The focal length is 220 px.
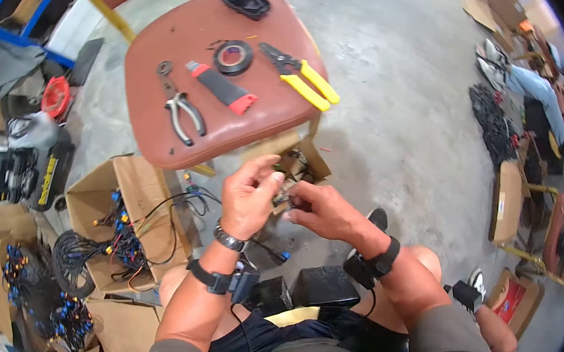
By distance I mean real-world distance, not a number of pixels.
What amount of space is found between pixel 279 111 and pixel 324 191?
0.480 ft

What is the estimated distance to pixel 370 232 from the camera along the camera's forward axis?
32.1 centimetres

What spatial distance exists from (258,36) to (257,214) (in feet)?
1.056

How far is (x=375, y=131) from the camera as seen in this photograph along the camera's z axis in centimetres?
78.2

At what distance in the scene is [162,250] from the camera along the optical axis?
22.28 inches

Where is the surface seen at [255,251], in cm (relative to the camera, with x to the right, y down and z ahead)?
(-9.6, 28.4, 79.8)

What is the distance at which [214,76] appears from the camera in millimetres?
345

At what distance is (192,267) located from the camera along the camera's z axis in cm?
30.2

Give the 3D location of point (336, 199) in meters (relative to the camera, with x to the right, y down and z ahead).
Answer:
(0.084, 0.035, 0.335)

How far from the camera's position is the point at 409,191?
79.2 cm

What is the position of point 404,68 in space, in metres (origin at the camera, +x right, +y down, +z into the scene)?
(0.554, -0.480, 0.790)

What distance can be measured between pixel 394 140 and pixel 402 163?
0.098 meters

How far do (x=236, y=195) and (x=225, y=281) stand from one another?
5.31 inches

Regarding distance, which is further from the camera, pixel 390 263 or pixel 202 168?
pixel 202 168

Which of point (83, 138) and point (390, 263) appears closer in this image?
point (390, 263)

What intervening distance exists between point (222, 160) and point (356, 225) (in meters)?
0.566

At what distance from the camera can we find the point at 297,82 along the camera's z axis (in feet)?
1.100

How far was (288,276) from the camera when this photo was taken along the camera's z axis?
2.631 feet

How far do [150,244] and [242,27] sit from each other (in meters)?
0.604

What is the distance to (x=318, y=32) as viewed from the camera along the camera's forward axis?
82.2 centimetres
